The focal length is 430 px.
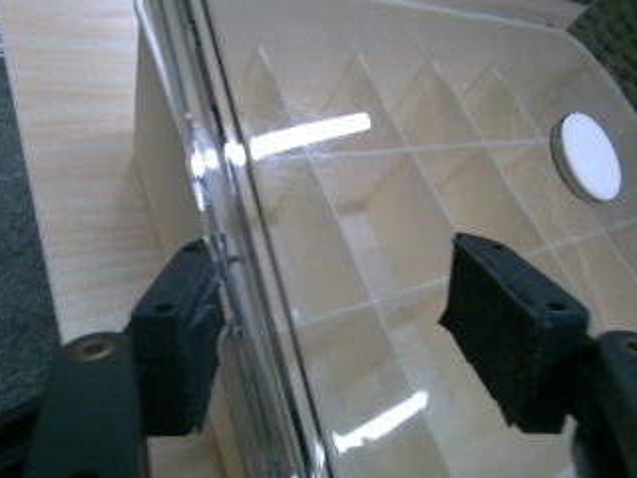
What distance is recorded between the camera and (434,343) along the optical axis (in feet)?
0.704

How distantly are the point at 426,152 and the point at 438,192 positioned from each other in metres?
0.054

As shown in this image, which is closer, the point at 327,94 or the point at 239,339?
the point at 239,339

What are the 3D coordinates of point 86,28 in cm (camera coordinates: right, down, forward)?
(-12.1, -10.9, 21.8)

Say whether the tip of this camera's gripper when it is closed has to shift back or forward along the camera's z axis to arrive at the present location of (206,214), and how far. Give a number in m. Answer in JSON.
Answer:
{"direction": "back", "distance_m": 0.021}

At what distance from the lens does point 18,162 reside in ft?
2.656

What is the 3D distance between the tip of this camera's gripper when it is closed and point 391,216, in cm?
11.5

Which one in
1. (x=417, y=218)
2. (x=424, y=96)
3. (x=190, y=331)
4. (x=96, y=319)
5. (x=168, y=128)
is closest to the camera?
(x=190, y=331)

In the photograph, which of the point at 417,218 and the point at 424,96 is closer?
the point at 417,218

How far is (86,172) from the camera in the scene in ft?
0.598

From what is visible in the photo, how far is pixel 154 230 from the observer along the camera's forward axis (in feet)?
0.603

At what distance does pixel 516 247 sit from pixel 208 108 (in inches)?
6.83

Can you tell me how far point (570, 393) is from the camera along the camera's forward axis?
0.073m

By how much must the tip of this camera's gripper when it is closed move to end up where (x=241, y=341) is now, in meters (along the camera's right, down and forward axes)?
(-0.020, 0.013, -0.028)

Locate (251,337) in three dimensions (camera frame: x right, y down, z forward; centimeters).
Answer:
(-1.3, 2.0, 8.6)

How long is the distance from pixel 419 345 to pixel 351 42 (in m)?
0.153

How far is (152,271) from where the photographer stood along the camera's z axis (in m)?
0.175

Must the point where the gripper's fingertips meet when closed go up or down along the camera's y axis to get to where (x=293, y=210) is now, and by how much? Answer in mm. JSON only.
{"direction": "up", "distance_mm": 20}

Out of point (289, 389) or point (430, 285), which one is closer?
point (289, 389)

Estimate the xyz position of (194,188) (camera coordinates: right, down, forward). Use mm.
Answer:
(-33, -13, 113)

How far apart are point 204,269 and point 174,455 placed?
101mm

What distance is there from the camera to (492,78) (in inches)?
11.35

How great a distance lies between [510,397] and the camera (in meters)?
0.078

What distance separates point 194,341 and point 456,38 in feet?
0.794

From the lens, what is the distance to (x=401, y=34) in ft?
0.748

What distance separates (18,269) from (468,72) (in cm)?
77.9

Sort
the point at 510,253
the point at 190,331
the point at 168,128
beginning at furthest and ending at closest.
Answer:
the point at 168,128, the point at 510,253, the point at 190,331
